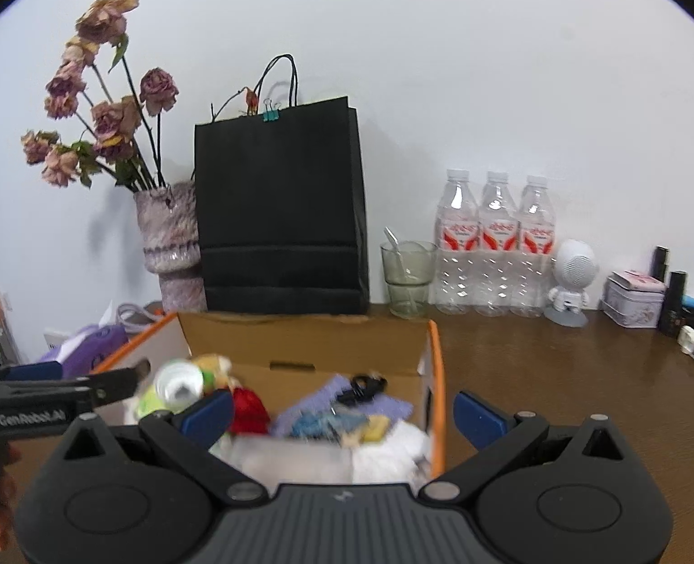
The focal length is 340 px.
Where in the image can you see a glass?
(406, 276)

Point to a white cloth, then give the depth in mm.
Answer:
(388, 452), 224 mm

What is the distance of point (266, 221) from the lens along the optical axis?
1.546ft

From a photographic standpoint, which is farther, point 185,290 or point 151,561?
point 185,290

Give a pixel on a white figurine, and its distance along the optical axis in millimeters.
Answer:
[570, 276], 445 millimeters

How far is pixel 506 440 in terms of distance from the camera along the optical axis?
70 millimetres

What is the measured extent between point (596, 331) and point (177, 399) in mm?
573

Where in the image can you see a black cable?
(367, 386)

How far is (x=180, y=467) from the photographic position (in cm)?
5.8

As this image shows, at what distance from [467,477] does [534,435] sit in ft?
0.090

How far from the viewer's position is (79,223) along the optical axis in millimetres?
694

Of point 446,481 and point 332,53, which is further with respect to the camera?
point 332,53

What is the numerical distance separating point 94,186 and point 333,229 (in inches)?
26.39

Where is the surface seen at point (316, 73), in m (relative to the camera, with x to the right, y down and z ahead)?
(-0.051, -0.351, 0.487)

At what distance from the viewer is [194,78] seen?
51.8cm

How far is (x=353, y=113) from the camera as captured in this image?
458 millimetres

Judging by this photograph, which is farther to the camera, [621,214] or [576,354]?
[621,214]

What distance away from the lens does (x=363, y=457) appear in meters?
0.220

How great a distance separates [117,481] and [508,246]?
51.9 cm

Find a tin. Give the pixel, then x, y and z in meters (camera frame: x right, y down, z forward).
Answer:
(633,299), at (0.484, 0.016, 0.415)

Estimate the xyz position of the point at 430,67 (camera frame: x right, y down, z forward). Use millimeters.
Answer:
(132, -346, 448)

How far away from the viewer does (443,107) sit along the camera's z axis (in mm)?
469

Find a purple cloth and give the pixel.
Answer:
(311, 406)
